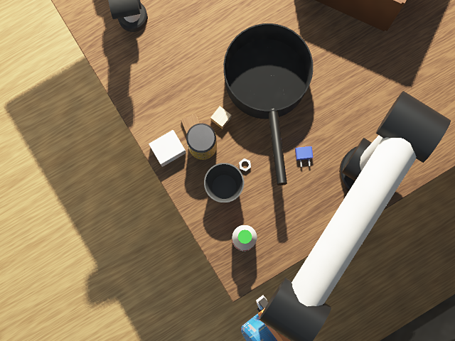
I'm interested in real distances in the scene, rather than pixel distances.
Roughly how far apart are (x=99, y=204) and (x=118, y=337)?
0.40 meters

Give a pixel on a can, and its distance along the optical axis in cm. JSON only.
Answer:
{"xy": [201, 141], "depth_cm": 196.1}

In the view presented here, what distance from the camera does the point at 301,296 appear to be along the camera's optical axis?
163.3cm

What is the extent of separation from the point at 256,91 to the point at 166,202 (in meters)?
0.69

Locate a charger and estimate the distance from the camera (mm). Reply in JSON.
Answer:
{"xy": [303, 154], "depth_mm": 2057}

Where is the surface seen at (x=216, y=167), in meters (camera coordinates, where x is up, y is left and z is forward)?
(0.007, 0.025, 1.993)

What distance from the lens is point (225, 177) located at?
2.07 metres

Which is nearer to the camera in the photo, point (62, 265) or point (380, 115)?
point (380, 115)

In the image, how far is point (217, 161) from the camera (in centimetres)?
207.9

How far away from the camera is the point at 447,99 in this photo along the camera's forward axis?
6.875ft

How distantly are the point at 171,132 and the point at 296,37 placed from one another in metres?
0.35

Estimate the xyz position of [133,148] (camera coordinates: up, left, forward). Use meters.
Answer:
(0.067, 0.283, 2.690)

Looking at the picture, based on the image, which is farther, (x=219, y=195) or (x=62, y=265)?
(x=62, y=265)

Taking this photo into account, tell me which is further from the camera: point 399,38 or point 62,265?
point 62,265

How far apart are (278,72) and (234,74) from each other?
10.2 cm

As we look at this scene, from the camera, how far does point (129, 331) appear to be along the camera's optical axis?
2.62m

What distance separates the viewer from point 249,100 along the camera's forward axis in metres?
2.09

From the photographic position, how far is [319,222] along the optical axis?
2062 millimetres

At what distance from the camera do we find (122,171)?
2682 mm
